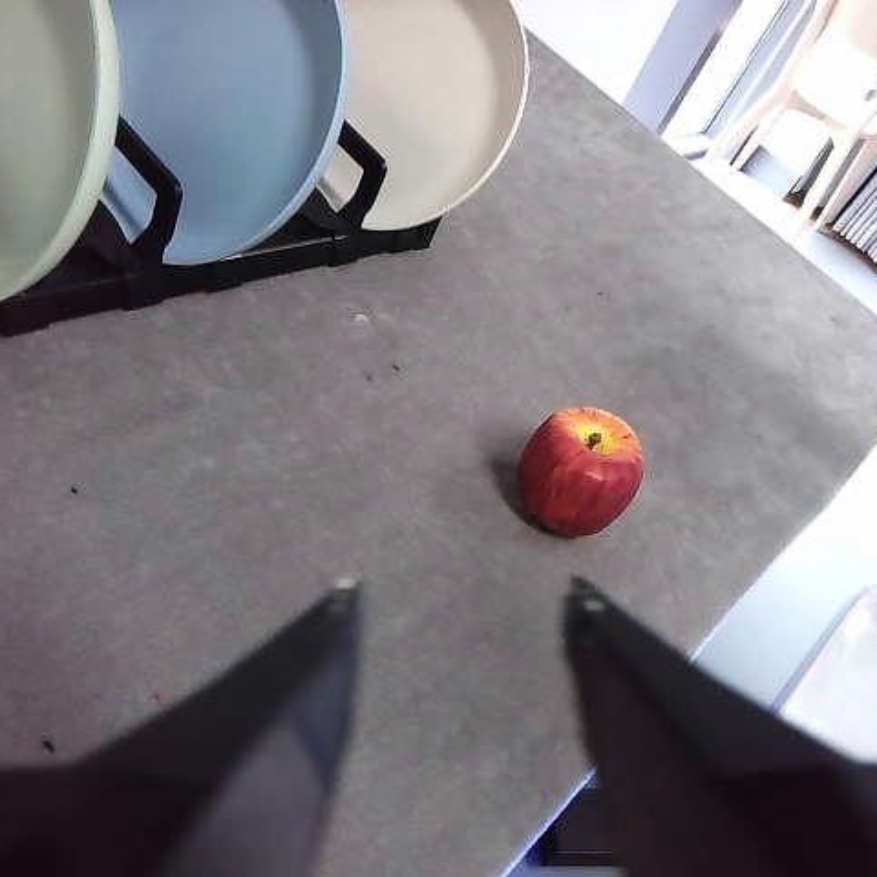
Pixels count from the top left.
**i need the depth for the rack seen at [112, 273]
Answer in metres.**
0.473 m.

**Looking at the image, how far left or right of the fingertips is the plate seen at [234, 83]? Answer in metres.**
0.134 m to the left.

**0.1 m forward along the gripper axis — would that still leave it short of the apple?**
Yes.

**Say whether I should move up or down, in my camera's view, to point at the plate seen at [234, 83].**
Up.

